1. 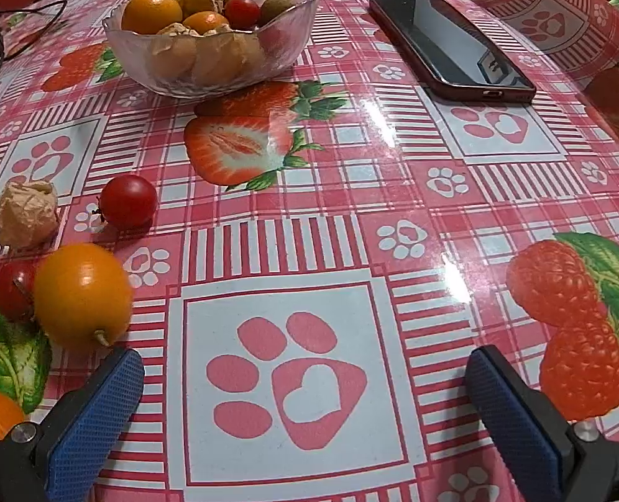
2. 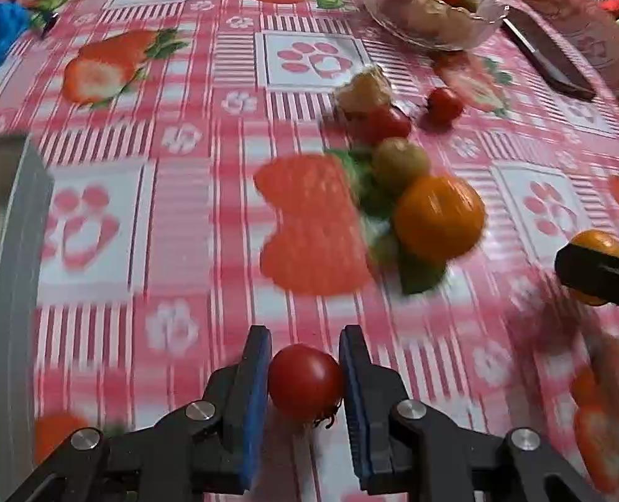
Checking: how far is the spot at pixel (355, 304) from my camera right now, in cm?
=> about 14.6 cm
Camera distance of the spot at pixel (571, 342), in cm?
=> about 15.2 cm
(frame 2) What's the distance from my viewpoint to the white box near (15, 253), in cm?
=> about 10.8 cm
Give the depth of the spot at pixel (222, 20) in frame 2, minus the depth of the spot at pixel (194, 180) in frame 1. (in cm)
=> 7.4 cm
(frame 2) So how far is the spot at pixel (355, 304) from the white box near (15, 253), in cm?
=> about 13.1 cm
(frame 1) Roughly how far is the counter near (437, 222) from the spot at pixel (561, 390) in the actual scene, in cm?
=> about 8.0 cm
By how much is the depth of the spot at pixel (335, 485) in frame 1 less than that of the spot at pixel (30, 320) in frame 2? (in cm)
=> 2.5 cm
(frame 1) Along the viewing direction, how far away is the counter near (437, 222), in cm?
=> about 14.3 cm
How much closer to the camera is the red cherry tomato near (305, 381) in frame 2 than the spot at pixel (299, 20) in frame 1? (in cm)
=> 6.1 cm
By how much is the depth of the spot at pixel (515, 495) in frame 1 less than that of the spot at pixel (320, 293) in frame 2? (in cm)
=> 6.0 cm
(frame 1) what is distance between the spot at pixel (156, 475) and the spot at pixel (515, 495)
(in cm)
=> about 10.8 cm
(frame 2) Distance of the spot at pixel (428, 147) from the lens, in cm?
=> about 19.7 cm
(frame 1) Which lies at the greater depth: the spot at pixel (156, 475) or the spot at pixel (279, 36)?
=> the spot at pixel (279, 36)
